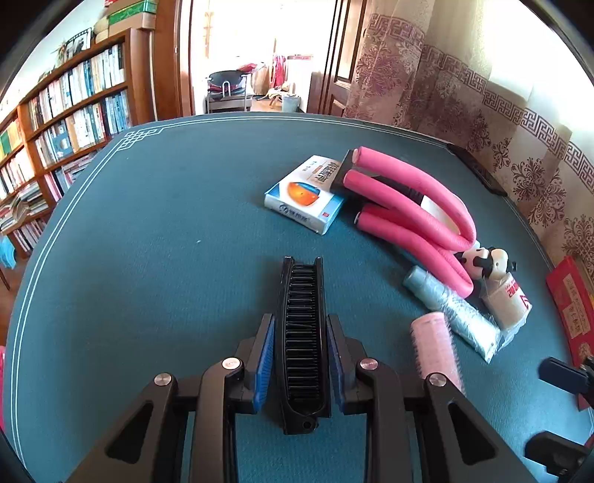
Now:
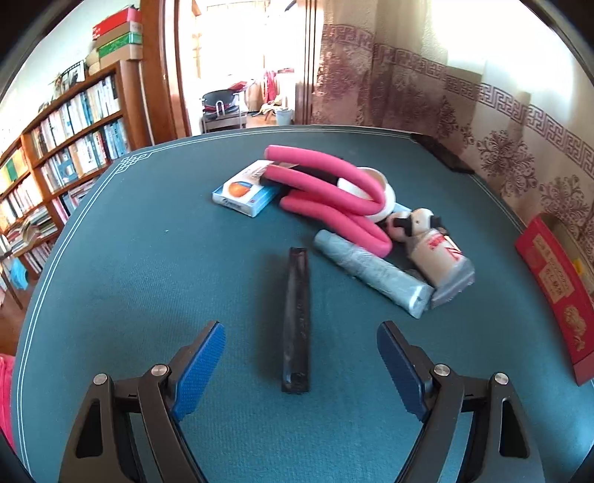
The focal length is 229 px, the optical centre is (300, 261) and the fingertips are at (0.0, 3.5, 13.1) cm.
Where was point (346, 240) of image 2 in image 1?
[438, 280]
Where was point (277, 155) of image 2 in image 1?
[368, 161]
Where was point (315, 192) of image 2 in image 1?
[408, 217]
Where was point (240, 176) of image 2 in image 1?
[298, 175]
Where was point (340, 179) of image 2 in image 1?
[424, 201]
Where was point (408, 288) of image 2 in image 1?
[488, 335]
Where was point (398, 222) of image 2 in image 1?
[478, 261]
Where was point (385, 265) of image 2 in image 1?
[472, 311]
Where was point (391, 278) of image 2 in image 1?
[476, 325]
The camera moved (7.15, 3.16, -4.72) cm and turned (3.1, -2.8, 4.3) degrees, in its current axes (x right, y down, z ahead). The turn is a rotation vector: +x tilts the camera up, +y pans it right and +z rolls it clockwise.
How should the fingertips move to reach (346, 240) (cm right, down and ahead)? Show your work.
In image 1: (438, 280)
Lens distortion: too large to triangulate
Depth by eye ~ 18.7 cm
Right of the camera = (x - centre x) * depth / focal length = (346 - 300) * 18.7 / 229 = 3.8 cm
Down from the camera = (y - centre y) * depth / focal length = (240 - 261) * 18.7 / 229 = -1.7 cm
From the fingertips = (right, down, depth) - fingertips = (3.8, -1.7, 18.7) - (0.0, 3.5, 13.1) = (3.8, -5.2, 5.6) cm
Between the fingers? no
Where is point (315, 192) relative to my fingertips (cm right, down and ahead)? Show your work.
In image 1: (408, 217)
Lens distortion: too large to triangulate
Depth by eye ~ 19.6 cm
Right of the camera ~ 1.3 cm
Down from the camera ~ -6.1 cm
From the fingertips = (right, down, depth) - fingertips = (1.3, -6.1, 19.6) - (0.0, 3.5, 13.1) = (1.3, -9.6, 6.5) cm
Between the fingers? no
